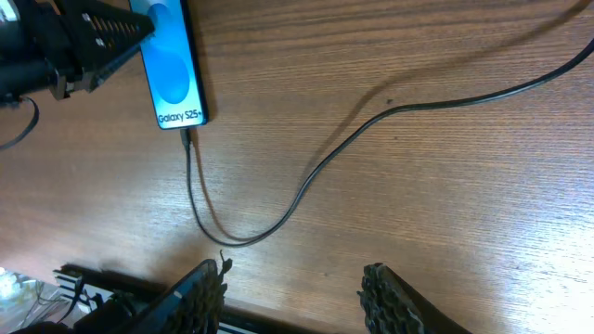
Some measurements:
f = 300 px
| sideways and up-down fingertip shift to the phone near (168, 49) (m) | left: 0.14, up: 0.05 |
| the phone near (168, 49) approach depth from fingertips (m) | 0.27 |
